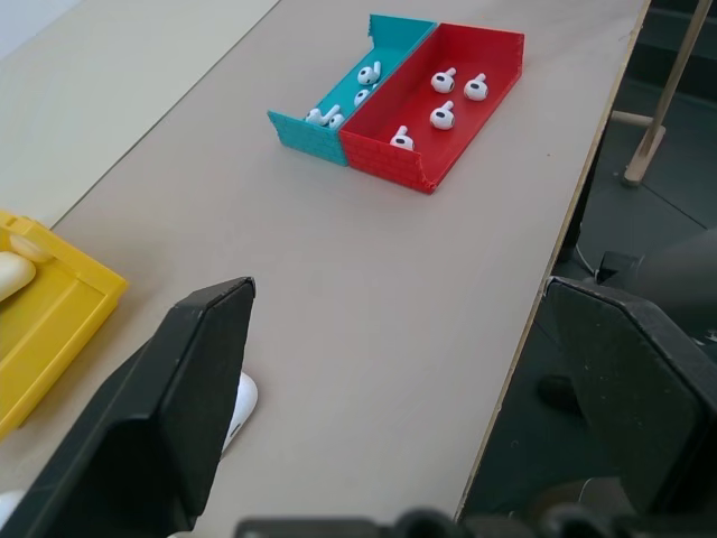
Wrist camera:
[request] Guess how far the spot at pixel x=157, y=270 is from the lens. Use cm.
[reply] Depth: 31 cm.
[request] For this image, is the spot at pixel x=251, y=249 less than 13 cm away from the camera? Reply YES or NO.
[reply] NO
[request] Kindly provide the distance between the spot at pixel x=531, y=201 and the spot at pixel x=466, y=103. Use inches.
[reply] Somewhere around 4 in.
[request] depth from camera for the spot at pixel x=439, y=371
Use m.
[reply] The depth is 0.22 m.
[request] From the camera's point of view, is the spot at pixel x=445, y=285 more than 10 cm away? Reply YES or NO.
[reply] YES
